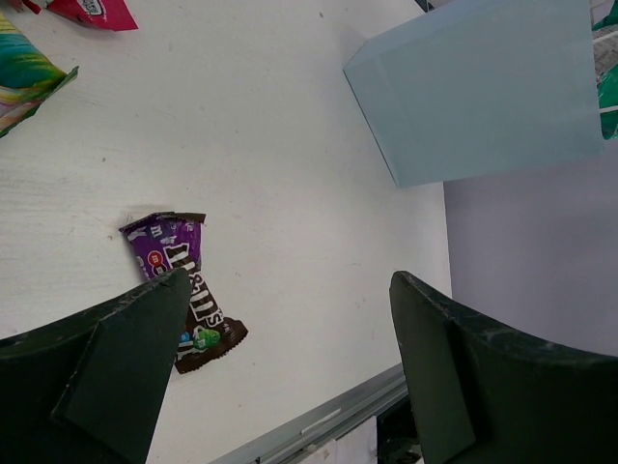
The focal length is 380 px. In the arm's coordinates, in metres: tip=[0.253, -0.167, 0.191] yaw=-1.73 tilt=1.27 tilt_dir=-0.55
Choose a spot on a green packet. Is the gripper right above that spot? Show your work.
Green packet: at (31, 79)
Going straight down, the gripper lands at: (95, 290)
Error right in the picture: about -0.061 m
Error up in the picture: about 0.115 m
Picture right, in the arm's axes = (cos(yaw), sin(yaw)) = (cos(-1.73), sin(-1.73)) = (-0.159, -0.987)
Picture up, in the arm's axes = (-sin(yaw), cos(yaw)) = (0.987, -0.159)
Move = error right * picture right + error up * picture up = -0.061 * (-0.159, -0.987) + 0.115 * (0.987, -0.159) = (0.123, 0.042) m
Goal = tip + move = (0.253, -0.167) + (0.123, 0.042) = (0.376, -0.125) m
Length of the move = sqrt(0.123^2 + 0.042^2) = 0.130 m
Lined up (within 0.02 m)? 0.130 >= 0.02, so no
